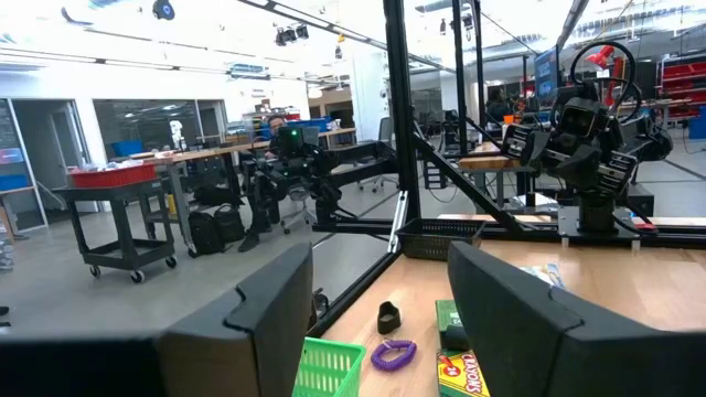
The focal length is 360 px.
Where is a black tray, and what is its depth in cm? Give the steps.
Pixel: (423, 236)
Opposite edges: (399, 238), (479, 240)
Span in the image = sqrt((479 - 399)**2 + (240 - 238)**2) = 80 px
True span ~ 15.0 cm
Depth = focal length * true span / span in the image = 360 * 15.0 / 80 = 67.5 cm
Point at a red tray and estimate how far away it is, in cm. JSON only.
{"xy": [121, 176], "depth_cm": 256.9}
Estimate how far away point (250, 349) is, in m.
0.056
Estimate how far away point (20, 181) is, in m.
4.240
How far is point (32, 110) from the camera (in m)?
4.378
